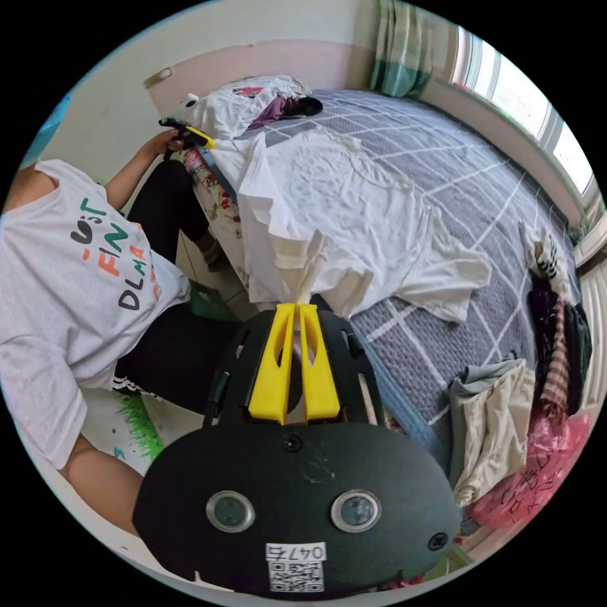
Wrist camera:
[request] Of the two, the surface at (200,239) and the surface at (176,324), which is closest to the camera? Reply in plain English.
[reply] Pretty sure it's the surface at (176,324).
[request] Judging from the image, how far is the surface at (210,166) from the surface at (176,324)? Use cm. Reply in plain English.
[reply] It's about 51.9 centimetres.
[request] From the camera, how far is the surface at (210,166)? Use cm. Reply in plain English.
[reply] 43.4 centimetres, roughly.
